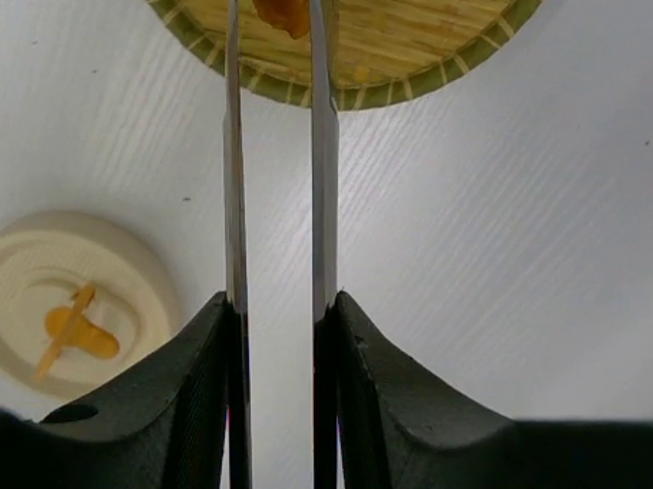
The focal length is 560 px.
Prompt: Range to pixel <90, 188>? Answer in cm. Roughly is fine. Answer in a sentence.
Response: The distance between the lens and pixel <90, 188> is 27 centimeters.

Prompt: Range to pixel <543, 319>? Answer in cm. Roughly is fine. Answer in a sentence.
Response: Pixel <543, 319> has a depth from the camera of 31 centimeters.

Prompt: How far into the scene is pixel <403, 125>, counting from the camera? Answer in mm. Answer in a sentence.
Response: From the lens, pixel <403, 125> is about 258 millimeters away.

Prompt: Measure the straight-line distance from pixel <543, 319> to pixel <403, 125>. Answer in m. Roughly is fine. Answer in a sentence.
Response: The vector from pixel <543, 319> to pixel <403, 125> has a length of 0.13 meters.

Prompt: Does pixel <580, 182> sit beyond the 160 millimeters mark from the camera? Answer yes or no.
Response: Yes

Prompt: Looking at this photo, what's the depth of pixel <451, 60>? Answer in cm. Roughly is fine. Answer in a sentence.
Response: The z-distance from the camera to pixel <451, 60> is 22 centimeters.

